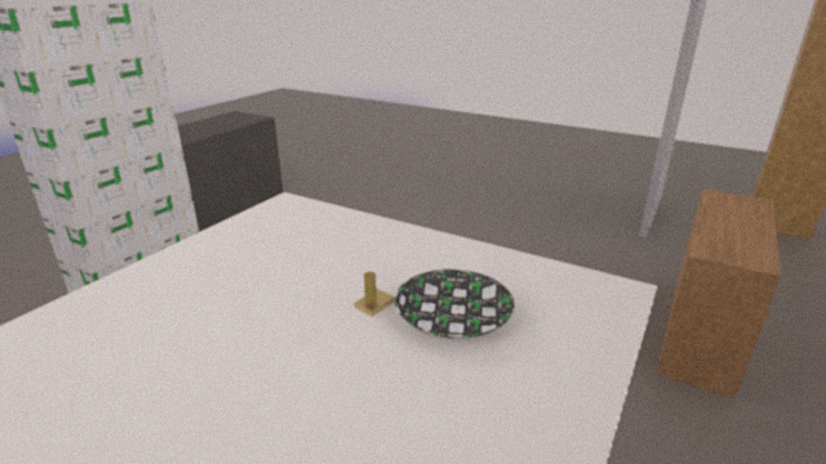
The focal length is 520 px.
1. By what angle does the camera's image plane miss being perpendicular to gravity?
64 deg
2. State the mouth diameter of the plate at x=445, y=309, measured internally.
20.1 centimetres
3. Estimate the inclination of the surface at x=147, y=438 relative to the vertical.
90 deg
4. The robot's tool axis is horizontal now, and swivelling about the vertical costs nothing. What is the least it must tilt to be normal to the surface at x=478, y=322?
89 deg
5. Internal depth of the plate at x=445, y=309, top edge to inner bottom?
2.3 centimetres
